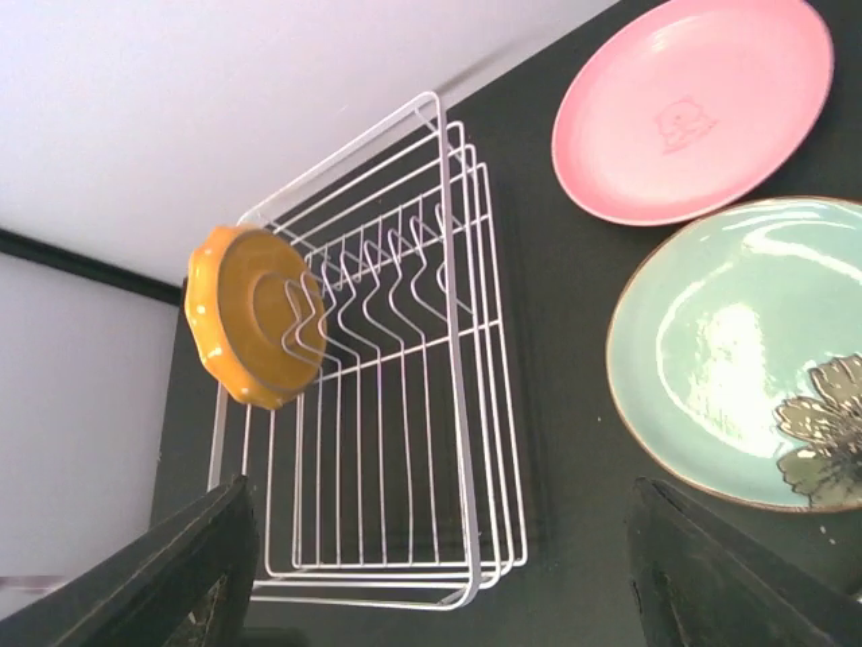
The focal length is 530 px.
Splitting the image down the middle and listing items per half, on which half's list, left or right, does the pink plate @ 692,104 appear?
A. left B. right
B
Would the pink plate @ 692,104 mostly fit inside a crop of the image's right half?
A. yes B. no
A
